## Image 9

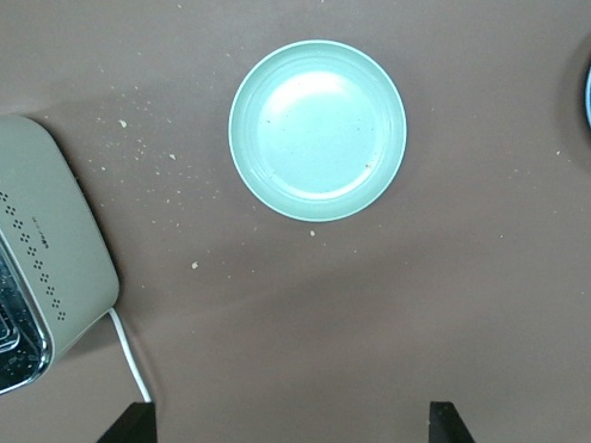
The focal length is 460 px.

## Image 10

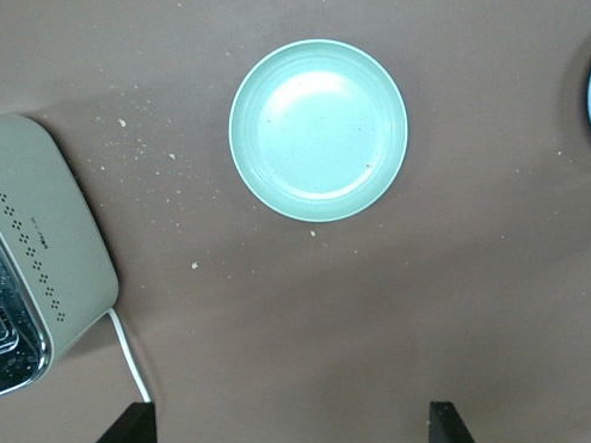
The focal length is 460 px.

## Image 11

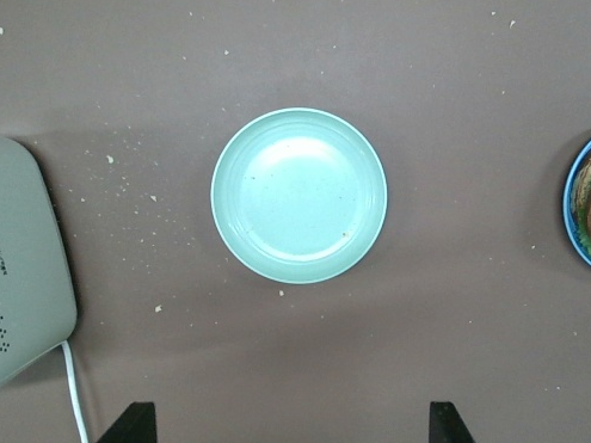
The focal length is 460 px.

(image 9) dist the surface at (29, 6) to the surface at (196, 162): 236 mm
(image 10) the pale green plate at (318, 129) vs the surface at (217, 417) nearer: the pale green plate at (318, 129)
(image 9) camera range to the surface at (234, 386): 613 mm
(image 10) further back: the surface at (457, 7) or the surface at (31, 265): the surface at (457, 7)
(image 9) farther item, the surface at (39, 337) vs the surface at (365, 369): the surface at (365, 369)
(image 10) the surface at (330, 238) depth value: 563 mm
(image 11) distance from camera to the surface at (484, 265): 547 mm
